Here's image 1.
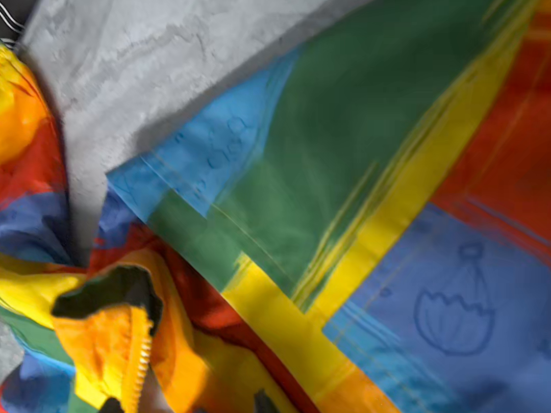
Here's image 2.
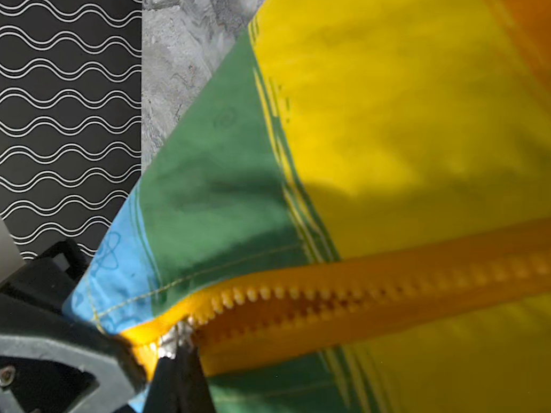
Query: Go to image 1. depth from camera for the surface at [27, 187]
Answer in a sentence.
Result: The surface at [27, 187] appears at a camera distance of 23.1 centimetres.
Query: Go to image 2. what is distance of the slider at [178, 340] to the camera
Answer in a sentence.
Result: The range from the camera to the slider at [178, 340] is 9.6 centimetres.
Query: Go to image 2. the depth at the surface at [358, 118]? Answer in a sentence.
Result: The surface at [358, 118] is at a depth of 10.5 centimetres.
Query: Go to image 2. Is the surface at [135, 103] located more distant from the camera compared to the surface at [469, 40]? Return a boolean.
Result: True
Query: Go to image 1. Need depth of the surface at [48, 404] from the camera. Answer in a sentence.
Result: The surface at [48, 404] lies at roughly 22.6 centimetres from the camera.
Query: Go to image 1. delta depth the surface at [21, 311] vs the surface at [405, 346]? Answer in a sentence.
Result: The surface at [21, 311] is farther from the camera than the surface at [405, 346] by 6.0 centimetres.
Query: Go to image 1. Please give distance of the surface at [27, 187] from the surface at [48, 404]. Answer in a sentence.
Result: Measured point to point, the surface at [27, 187] and the surface at [48, 404] are 16.1 centimetres apart.
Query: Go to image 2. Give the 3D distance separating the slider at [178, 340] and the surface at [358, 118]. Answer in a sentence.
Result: In the real scene, the slider at [178, 340] and the surface at [358, 118] are separated by 7.4 centimetres, point to point.
